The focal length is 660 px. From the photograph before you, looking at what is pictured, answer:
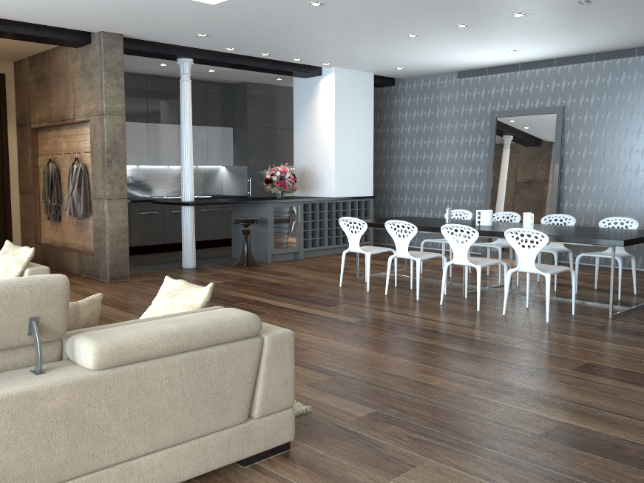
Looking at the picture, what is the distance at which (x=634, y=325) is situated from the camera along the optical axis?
5755 mm

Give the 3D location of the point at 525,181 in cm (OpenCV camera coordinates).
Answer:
(309, -91, 997)

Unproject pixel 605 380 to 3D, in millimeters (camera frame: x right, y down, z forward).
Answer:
(1812, 889, 4227)

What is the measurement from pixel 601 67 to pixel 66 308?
340 inches

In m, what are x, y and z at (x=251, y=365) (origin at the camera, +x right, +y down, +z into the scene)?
(-0.31, 0.55, 2.95)

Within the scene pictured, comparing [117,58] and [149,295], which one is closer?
[149,295]

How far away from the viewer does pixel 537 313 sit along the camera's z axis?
6208mm

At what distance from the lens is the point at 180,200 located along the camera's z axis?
9398 mm

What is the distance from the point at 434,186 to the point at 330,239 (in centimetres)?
211

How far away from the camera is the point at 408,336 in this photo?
211 inches

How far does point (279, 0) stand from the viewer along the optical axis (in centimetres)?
631

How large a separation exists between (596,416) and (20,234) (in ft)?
29.2

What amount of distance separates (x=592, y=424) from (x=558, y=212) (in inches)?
265

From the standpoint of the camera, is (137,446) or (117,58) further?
(117,58)

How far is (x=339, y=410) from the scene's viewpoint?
12.2 feet

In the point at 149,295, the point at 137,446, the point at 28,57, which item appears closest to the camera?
the point at 137,446

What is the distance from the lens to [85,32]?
25.6 feet

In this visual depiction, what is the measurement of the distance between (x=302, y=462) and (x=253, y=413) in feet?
1.07

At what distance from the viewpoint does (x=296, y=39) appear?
322 inches

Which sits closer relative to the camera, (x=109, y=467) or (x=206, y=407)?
(x=109, y=467)

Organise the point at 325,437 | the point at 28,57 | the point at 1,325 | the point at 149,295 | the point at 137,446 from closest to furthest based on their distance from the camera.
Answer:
1. the point at 1,325
2. the point at 137,446
3. the point at 325,437
4. the point at 149,295
5. the point at 28,57

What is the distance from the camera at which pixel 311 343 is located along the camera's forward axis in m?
5.14

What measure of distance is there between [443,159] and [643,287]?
14.2 ft
